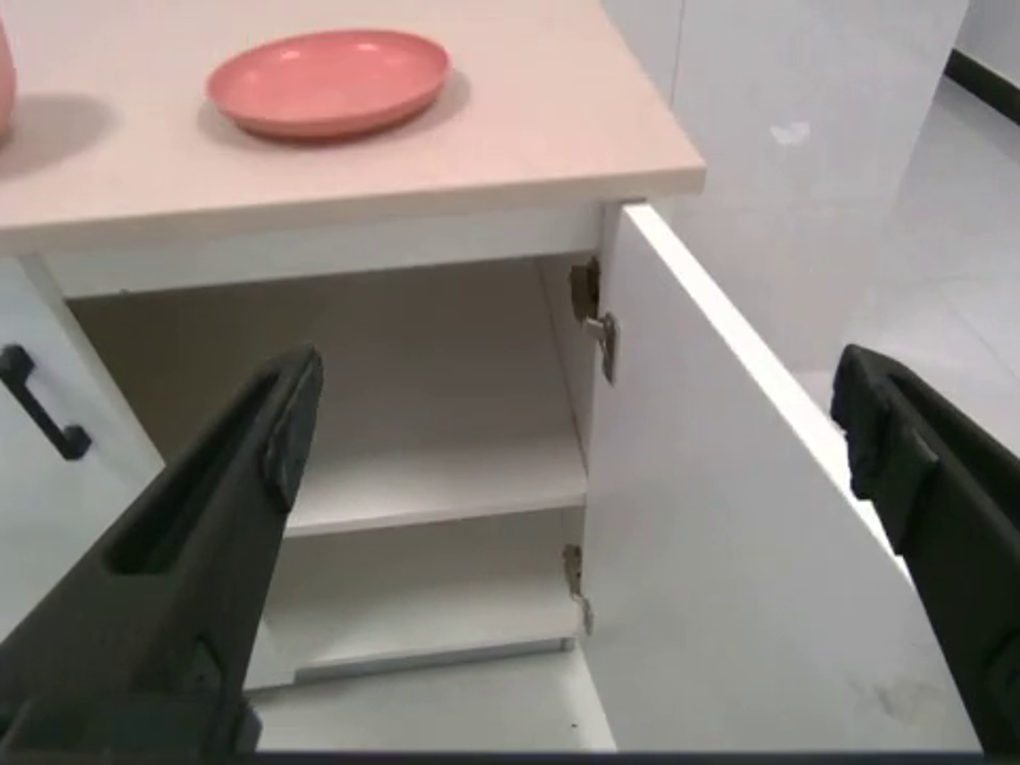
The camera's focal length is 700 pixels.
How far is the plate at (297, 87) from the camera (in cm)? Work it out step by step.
Physical span ≈ 16.7 cm
Edge pixels: (207, 87), (445, 87)
Span in pixels = 445 − 207 = 238 px
Distance = focal length × physical span / span in pixels = 700 × 16.7 / 238 = 49.1 cm
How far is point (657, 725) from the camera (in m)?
0.615
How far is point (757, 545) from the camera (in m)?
0.354
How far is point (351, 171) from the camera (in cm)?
41.3
